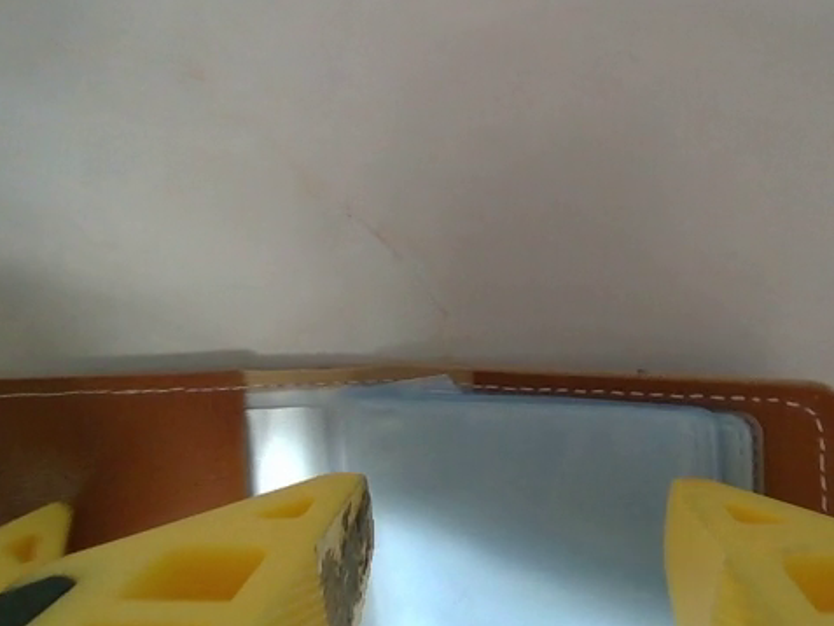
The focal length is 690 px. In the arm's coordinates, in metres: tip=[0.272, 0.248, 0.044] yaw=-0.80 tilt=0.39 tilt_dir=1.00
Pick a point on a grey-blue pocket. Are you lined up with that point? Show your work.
Grey-blue pocket: pixel (513, 490)
Where the gripper would land: (531, 445)
Offset right in the picture ≈ -0.003 m
Offset up in the picture ≈ -0.009 m
Picture right, in the arm's axes = (cos(yaw), sin(yaw)) = (cos(-0.80), sin(-0.80)) = (0.697, -0.717)
Picture up, in the arm's axes = (-sin(yaw), cos(yaw)) = (0.717, 0.697)
Move = offset right * picture right + offset up * picture up = -0.003 * (0.697, -0.717) + (-0.009) * (0.717, 0.697) = (-0.009, -0.004) m
Goal = tip + move = (0.272, 0.248) + (-0.009, -0.004) = (0.263, 0.244) m
Length of the move = sqrt((-0.009)^2 + (-0.004)^2) = 0.010 m
Lined up (within 0.02 m)? 0.010 < 0.02, so yes
